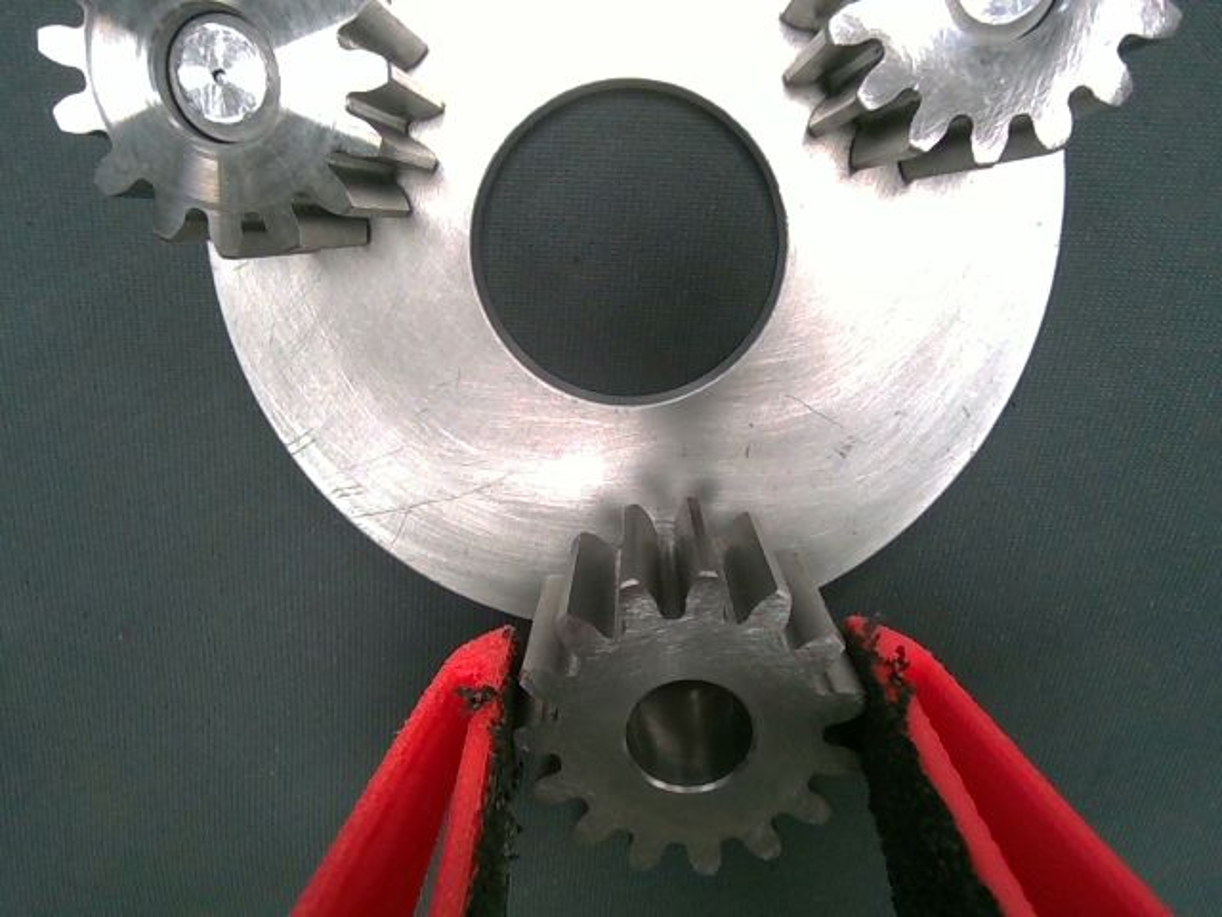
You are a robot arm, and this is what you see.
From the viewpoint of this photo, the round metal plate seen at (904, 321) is 0.120 m away.
